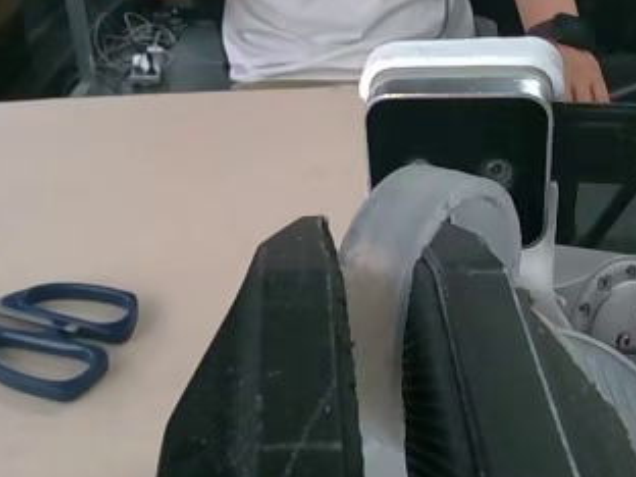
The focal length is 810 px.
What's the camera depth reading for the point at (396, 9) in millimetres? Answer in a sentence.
The camera is 1027 mm from the point at (396, 9).
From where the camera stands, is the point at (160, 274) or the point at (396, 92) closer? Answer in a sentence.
The point at (396, 92) is nearer the lens.
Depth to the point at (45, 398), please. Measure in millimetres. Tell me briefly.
378 mm from the camera.
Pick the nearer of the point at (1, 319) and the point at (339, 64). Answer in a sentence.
The point at (1, 319) is closer.
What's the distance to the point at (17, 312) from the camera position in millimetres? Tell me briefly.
414 mm or so.
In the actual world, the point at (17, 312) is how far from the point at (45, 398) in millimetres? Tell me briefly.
Straight line: 59 mm.
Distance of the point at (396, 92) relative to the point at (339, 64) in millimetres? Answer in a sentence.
That's roughly 895 mm.
